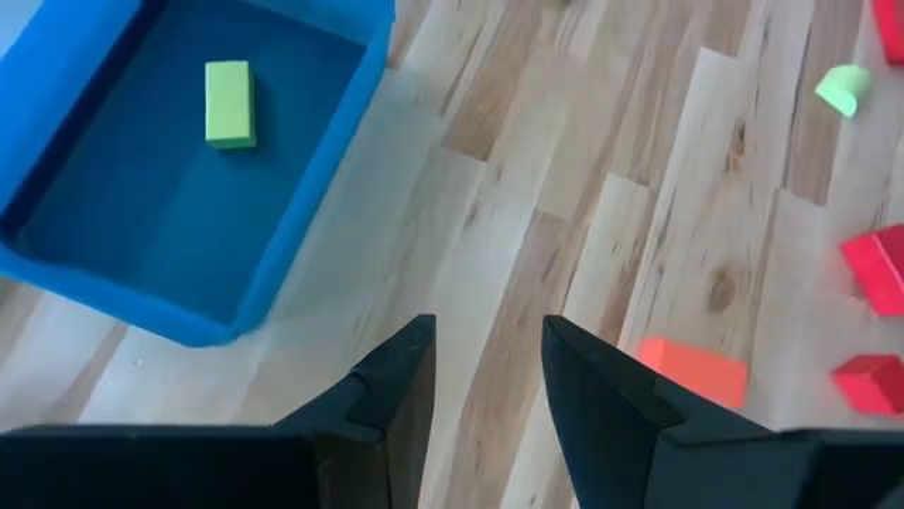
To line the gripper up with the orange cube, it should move 6.1 inches right and 4.6 inches down.
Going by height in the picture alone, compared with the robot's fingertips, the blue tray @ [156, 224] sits higher.
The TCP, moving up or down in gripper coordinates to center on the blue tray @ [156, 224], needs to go 1.1 inches down.
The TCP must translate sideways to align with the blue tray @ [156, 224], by 8.5 inches left.
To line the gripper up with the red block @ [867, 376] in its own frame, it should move 10.7 inches right and 4.9 inches down.
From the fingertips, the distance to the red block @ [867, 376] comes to 13.5 inches.
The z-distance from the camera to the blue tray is 12.2 inches.
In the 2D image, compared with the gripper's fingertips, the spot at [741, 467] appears lower.
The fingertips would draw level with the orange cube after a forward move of 6.2 inches.
